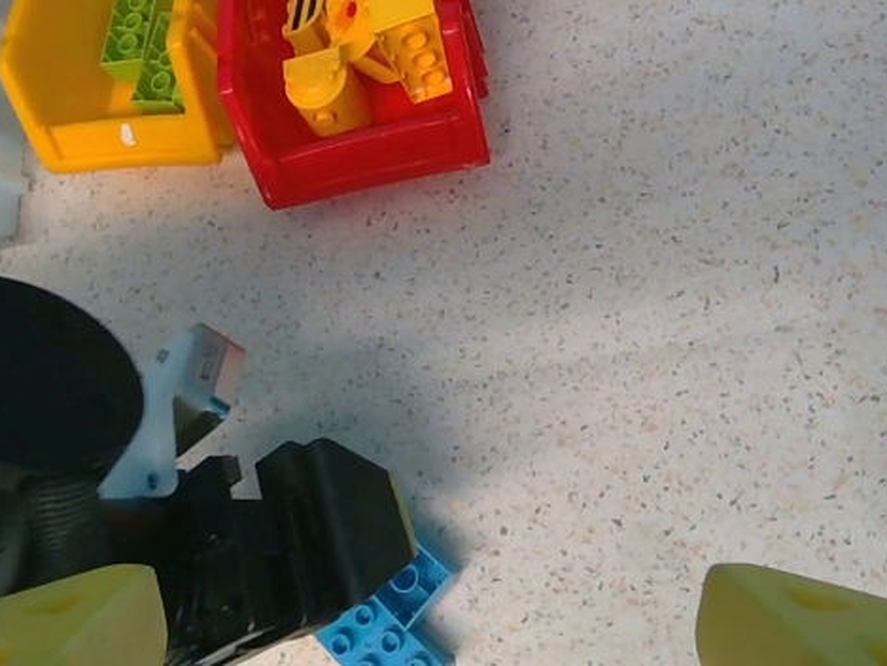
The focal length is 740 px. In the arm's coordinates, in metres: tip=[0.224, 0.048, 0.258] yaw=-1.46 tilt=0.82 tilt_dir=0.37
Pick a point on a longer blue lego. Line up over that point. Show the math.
Longer blue lego: at (390, 659)
Spot straight below the gripper: (584, 580)
Gap right in the image ≈ -0.084 m
Gap up in the image ≈ -0.031 m
Image right, in the arm's axes = (cos(yaw), sin(yaw)) = (cos(-1.46), sin(-1.46)) = (0.111, -0.994)
Image up, in the arm's axes = (-sin(yaw), cos(yaw)) = (0.994, 0.111)
Move = gap right × image right + gap up × image up = -0.084 × (0.111, -0.994) + (-0.031) × (0.994, 0.111) = (-0.040, 0.080) m
New position = tip + move = (0.224, 0.048) + (-0.040, 0.080) = (0.184, 0.128) m
Distance to move = √((-0.040)² + 0.080²) = 0.089 m
Lined up already (within 0.02 m)? 0.089 ≥ 0.02, so no
